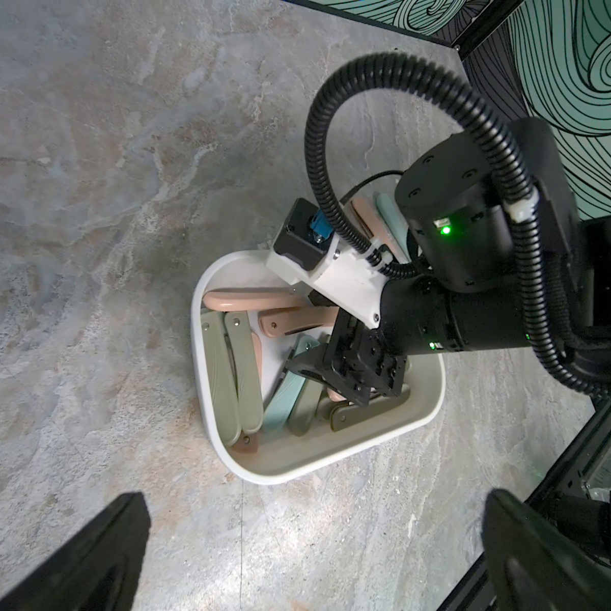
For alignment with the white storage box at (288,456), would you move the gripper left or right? Left
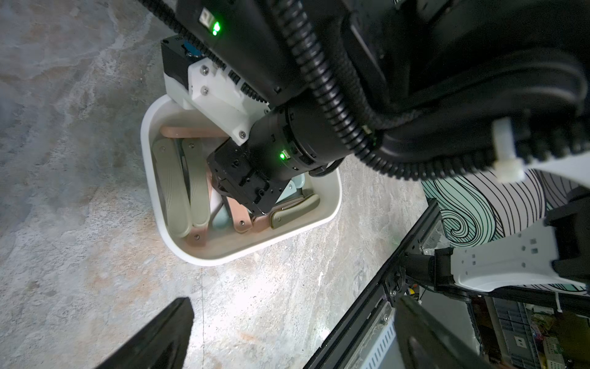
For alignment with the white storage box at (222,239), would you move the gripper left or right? Left
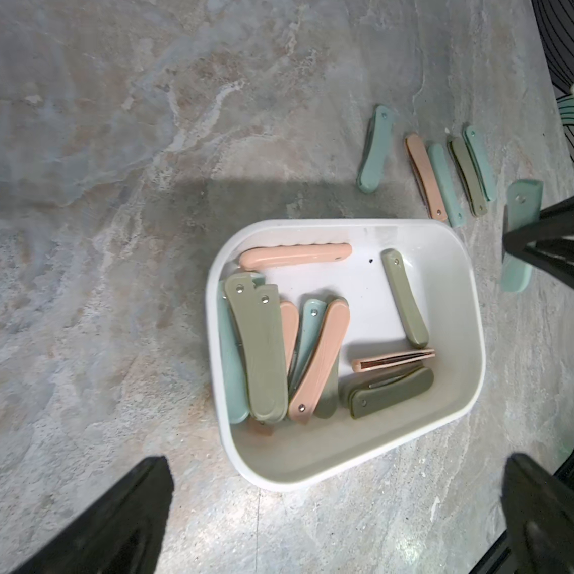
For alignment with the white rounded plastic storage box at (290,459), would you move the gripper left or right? Left
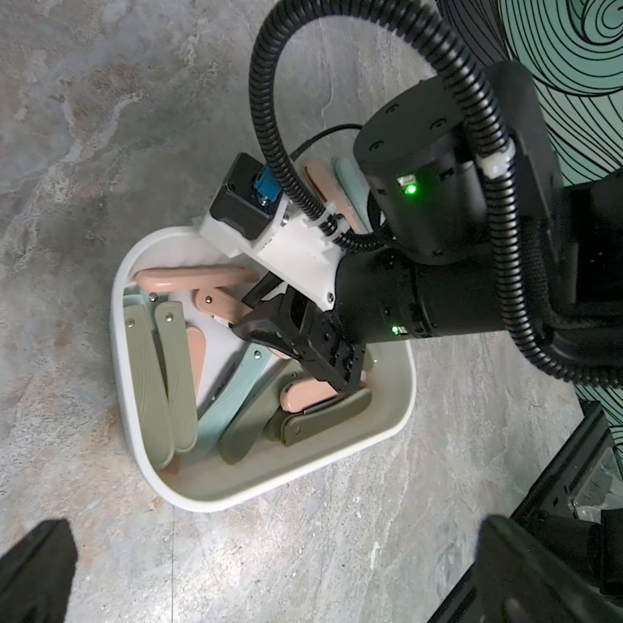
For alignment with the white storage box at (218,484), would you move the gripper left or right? Left
